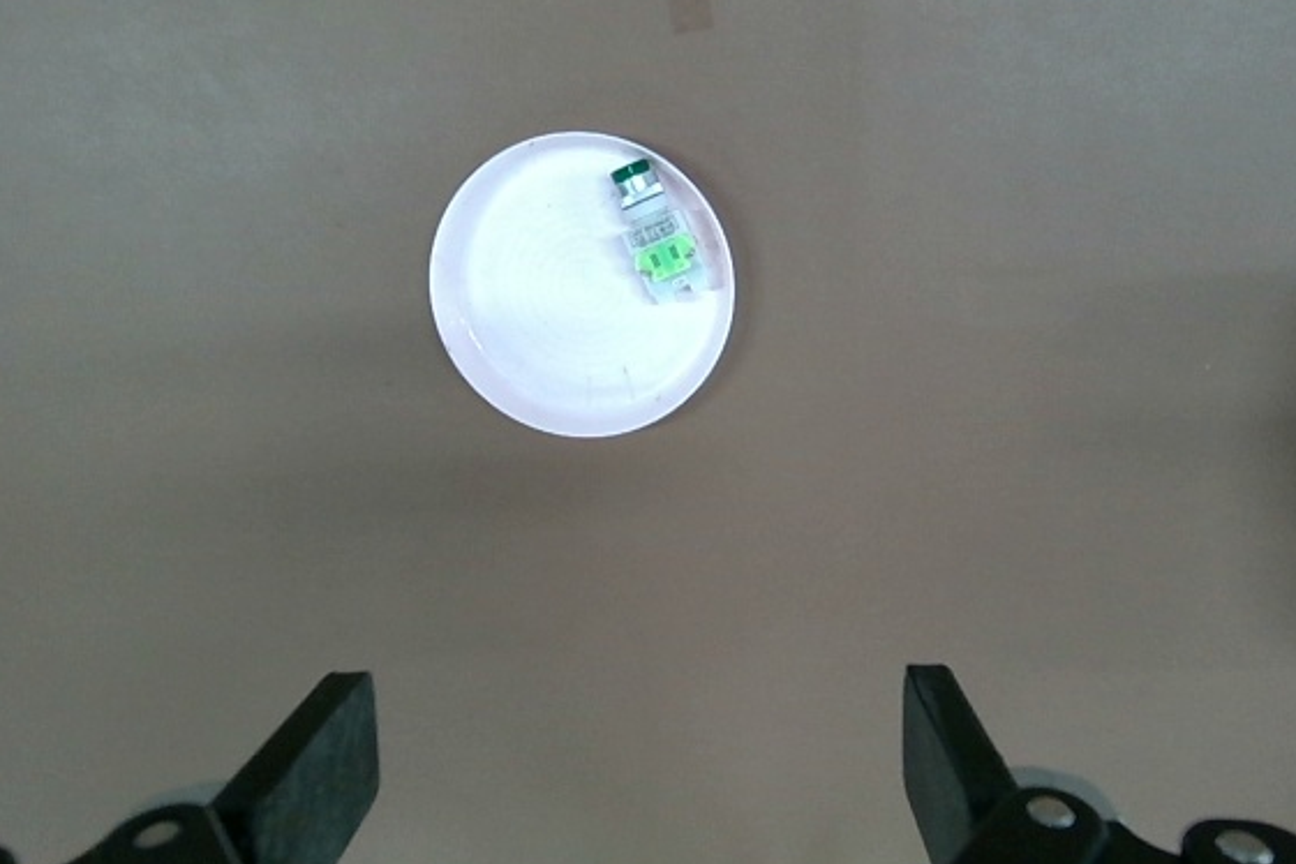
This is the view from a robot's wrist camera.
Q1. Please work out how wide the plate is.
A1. Roughly 18.6cm

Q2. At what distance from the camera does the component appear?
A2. Roughly 52.4cm

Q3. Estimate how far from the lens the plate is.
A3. Roughly 55.8cm

